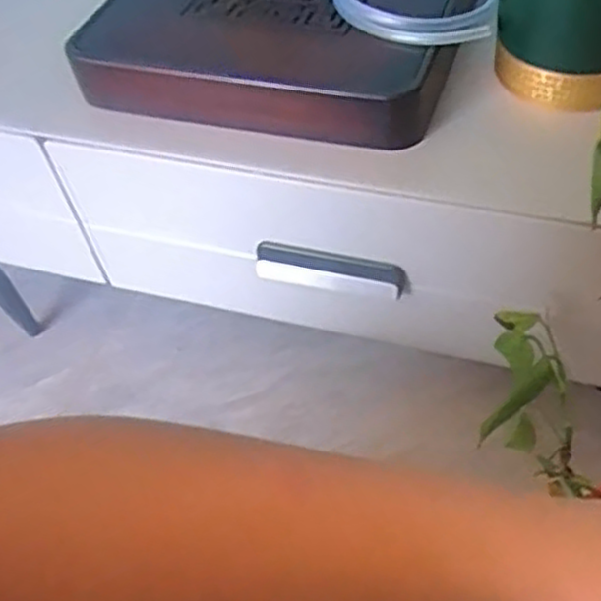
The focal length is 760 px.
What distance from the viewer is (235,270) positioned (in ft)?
2.669

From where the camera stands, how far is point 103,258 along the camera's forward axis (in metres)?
0.912

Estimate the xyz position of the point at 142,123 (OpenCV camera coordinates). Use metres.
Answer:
(-0.154, -0.175, 0.758)

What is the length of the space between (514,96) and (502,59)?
1.75 inches

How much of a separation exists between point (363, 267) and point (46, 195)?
0.377 metres

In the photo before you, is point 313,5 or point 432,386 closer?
point 313,5

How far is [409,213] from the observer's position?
0.662 metres

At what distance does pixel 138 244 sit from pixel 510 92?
43.4cm

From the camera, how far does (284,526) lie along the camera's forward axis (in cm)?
27.7

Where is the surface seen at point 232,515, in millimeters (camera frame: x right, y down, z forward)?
(-23, 75, 282)

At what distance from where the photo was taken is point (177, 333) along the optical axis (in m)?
1.155

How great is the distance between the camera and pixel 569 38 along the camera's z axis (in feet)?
2.077

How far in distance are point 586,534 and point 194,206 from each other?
588 millimetres

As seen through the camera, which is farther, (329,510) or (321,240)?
(321,240)

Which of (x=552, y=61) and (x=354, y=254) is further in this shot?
(x=354, y=254)

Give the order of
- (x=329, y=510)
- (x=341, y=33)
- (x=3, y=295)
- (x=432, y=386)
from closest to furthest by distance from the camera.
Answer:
(x=329, y=510) < (x=341, y=33) < (x=432, y=386) < (x=3, y=295)

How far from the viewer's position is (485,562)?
0.248 meters

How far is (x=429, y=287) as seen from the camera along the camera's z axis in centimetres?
72.5

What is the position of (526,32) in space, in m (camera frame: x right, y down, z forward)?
(0.206, -0.244, 0.659)

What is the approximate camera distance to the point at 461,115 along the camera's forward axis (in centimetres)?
68.9

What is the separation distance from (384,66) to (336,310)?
9.90 inches

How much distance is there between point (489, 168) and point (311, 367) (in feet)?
1.617

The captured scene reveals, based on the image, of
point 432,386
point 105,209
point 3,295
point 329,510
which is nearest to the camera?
point 329,510
